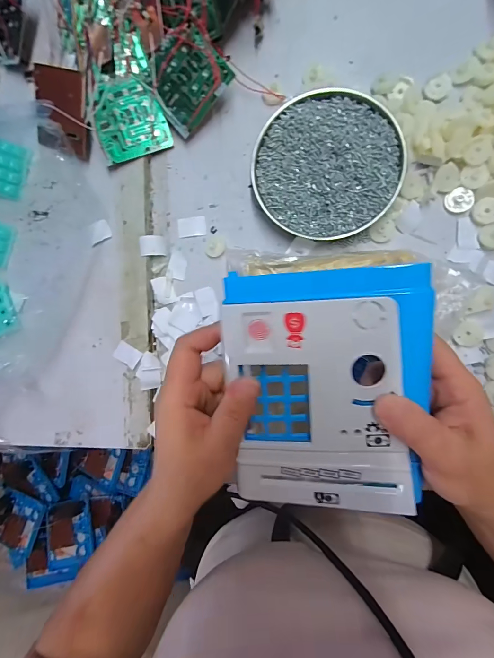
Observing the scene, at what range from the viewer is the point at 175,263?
33.8cm

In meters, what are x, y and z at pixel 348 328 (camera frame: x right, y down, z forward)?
(0.061, 0.000, 0.192)

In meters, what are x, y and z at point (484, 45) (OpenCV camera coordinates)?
(0.220, -0.263, 0.294)

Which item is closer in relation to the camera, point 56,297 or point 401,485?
point 401,485

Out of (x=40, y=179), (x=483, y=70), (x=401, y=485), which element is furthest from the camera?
(x=40, y=179)

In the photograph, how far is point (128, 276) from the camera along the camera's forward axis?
336mm

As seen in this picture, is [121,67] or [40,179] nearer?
[121,67]

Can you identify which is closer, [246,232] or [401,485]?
[401,485]

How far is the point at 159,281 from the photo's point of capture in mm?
338

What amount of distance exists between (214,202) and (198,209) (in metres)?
0.019

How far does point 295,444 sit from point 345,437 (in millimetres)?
33

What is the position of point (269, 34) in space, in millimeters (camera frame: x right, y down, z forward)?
(23, -302, 325)

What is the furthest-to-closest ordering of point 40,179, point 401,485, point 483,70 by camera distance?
point 40,179 > point 483,70 > point 401,485

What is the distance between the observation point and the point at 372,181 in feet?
0.928

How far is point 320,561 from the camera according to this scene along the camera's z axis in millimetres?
242

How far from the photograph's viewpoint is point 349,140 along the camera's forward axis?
0.285 meters

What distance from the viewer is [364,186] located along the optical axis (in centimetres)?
28.5

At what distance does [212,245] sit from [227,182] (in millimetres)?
68

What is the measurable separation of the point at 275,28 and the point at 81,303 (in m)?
0.350

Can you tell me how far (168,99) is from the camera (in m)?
0.317

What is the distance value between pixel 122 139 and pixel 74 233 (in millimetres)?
111

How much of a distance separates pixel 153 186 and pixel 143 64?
113 mm

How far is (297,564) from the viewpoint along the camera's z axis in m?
0.245
